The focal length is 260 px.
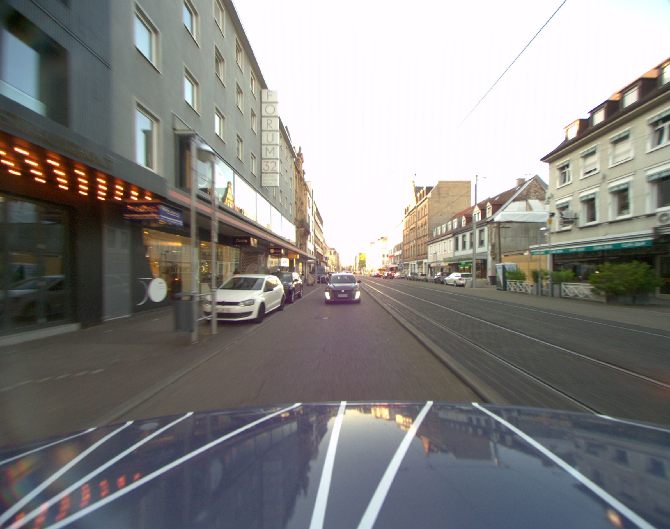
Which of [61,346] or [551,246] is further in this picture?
[551,246]

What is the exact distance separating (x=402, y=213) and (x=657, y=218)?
65.1m

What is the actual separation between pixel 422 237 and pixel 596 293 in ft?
141

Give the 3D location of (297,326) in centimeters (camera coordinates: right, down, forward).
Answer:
(-113, 193, 793)

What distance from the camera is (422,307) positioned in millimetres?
10795

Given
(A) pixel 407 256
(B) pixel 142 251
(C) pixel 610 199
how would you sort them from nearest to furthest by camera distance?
(B) pixel 142 251 < (C) pixel 610 199 < (A) pixel 407 256

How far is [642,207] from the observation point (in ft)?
44.3

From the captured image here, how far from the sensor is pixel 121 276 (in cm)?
777

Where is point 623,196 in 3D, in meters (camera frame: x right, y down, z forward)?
(17.66, -4.15, 15.04)

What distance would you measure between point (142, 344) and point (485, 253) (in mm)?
31573

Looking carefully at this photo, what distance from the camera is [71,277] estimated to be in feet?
21.3

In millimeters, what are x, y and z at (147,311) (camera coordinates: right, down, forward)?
(-6215, 1595, 8719)

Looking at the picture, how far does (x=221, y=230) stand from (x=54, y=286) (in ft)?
19.4

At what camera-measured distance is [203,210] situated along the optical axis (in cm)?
896

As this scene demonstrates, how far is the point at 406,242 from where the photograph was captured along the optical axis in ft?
224

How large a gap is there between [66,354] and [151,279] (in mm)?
3934

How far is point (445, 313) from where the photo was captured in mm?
9326

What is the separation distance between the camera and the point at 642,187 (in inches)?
536

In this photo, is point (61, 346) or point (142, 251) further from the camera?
point (142, 251)

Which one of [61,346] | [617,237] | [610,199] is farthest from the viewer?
[610,199]

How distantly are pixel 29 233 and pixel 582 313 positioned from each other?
55.7 feet

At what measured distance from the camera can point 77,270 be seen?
6.58m

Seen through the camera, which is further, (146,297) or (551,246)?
(551,246)
